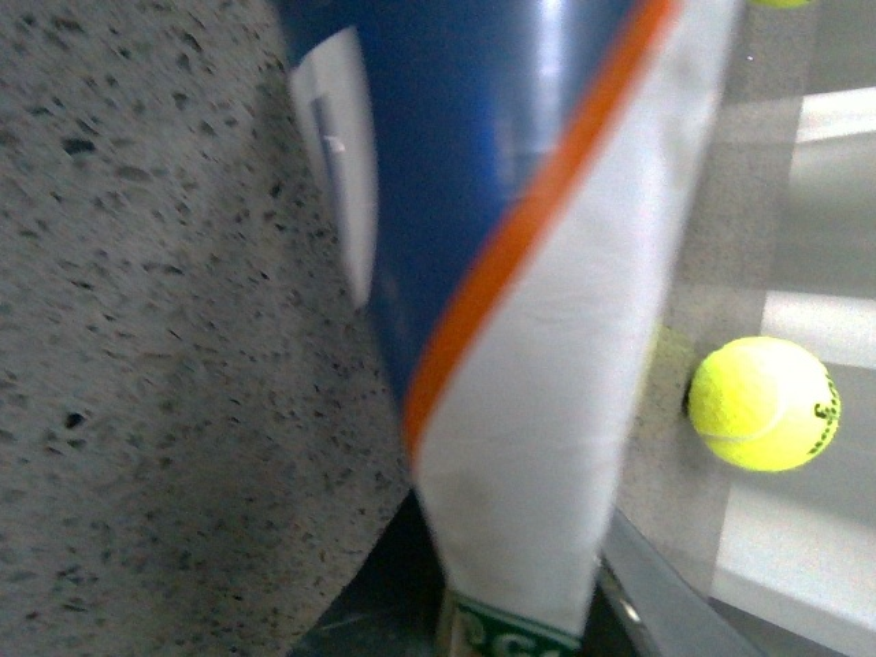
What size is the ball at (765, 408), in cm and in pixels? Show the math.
True span: about 6.7 cm
Edge pixels: (732, 343), (795, 468)
Span in pixels = sqrt((795 - 732)^2 + (468 - 343)^2) = 140 px
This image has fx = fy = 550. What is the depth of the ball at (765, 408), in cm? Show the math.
Depth = focal length * true span / span in pixels = 550 * 6.7 / 140 = 26.3 cm
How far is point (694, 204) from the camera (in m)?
0.274
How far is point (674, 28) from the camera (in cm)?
5.2
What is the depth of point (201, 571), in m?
0.111
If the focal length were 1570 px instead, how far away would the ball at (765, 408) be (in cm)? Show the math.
Depth = focal length * true span / span in pixels = 1570 * 6.7 / 140 = 75.1 cm
